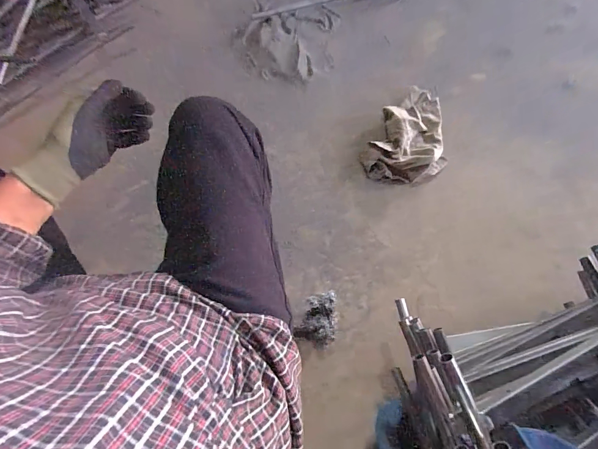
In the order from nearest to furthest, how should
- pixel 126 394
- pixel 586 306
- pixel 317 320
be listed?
pixel 126 394 → pixel 586 306 → pixel 317 320

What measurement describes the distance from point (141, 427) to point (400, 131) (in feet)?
3.162

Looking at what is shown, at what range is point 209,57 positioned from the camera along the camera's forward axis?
1.221 m

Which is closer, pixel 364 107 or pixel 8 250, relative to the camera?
pixel 8 250

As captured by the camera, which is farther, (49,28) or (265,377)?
(49,28)

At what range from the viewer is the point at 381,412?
26.71 inches

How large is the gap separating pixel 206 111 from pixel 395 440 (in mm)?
674

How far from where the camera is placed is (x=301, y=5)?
1.244 m

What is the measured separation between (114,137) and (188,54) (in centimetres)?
89.9

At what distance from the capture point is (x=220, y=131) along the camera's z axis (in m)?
0.519

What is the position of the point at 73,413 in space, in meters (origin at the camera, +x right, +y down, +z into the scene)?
(-0.120, 0.100, 0.181)

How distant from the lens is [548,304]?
0.826 metres

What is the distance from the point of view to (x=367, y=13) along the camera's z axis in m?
1.279

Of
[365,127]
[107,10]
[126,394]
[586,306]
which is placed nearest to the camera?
[126,394]

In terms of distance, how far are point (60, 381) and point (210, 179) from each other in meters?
0.369

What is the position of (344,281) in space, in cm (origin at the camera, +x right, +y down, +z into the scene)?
(11.9, 14.9, 88.6)

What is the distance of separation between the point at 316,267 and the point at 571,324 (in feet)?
1.751

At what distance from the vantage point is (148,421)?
7.62 inches

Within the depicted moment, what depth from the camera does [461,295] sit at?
2.852 ft

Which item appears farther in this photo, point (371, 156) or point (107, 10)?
point (107, 10)

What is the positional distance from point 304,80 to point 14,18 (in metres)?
1.221

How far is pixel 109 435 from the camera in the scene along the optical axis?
170 mm

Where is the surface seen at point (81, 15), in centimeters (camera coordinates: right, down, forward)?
(-85.7, -82.4, 134.0)
